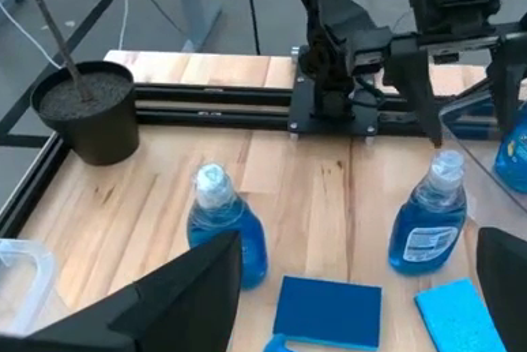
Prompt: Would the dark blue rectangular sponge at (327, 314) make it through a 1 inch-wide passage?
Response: no

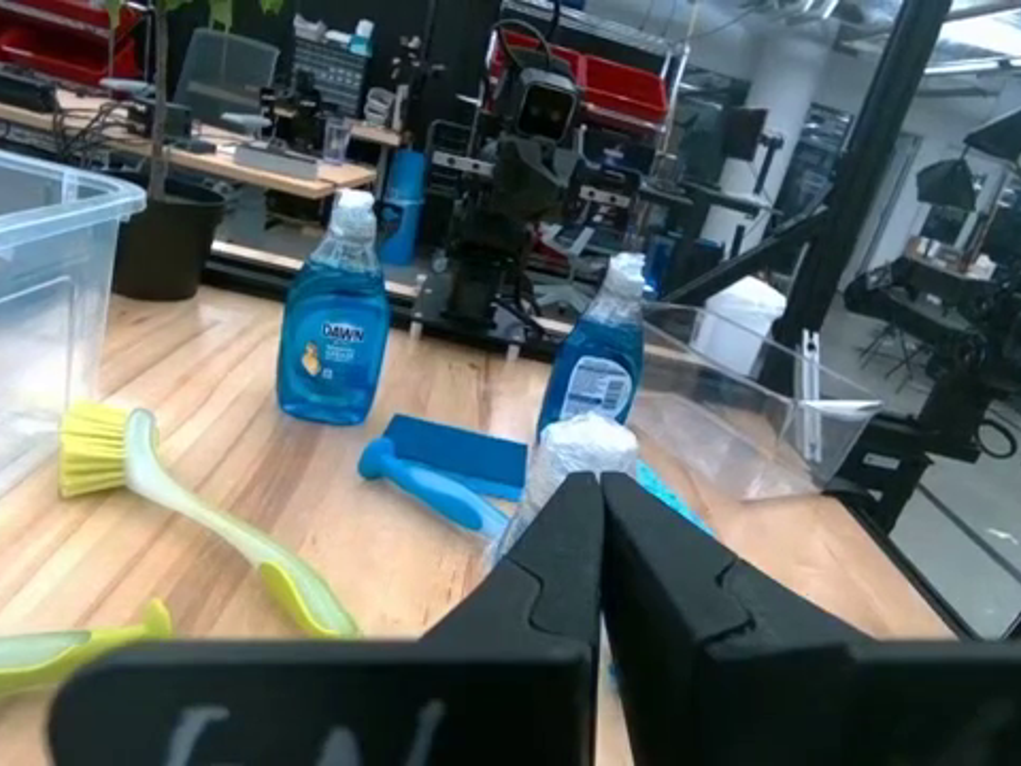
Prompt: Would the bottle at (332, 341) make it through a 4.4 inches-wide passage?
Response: yes

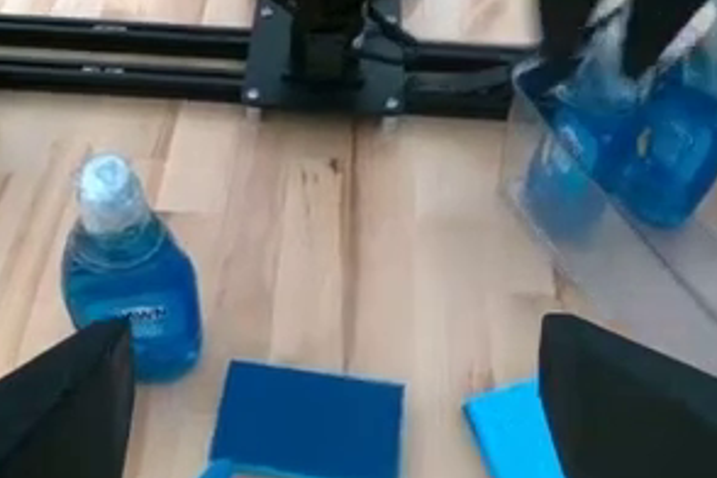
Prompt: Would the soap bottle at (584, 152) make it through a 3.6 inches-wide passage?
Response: yes

